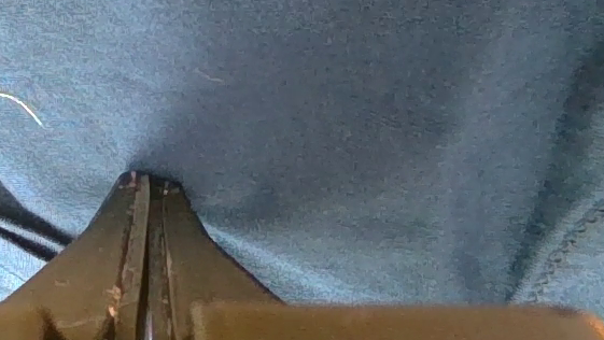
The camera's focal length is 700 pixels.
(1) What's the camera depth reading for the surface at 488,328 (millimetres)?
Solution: 37 mm
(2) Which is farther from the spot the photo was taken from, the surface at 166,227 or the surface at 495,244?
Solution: the surface at 495,244
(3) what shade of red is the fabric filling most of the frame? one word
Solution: Blue
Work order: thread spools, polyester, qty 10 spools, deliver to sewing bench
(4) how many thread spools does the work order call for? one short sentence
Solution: The work order calls for 10 spools.
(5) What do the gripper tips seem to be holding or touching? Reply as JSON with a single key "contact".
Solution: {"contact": "blue fabric"}
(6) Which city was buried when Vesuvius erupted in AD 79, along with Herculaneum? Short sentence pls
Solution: Pompeii was buried along with Herculaneum.
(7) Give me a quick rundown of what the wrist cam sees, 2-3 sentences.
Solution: Blue fabric with soft folds fills most of the view, with a stitched seam at the lower right and a pale loose thread at the left. Dark, worn gripper fingers come in from the lower left with their tips together at the fabric. A brownish-orange bar runs along the bottom edge, and there are dark strap-like strips at the far left.
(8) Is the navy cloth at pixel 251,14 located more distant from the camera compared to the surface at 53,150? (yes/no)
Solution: no
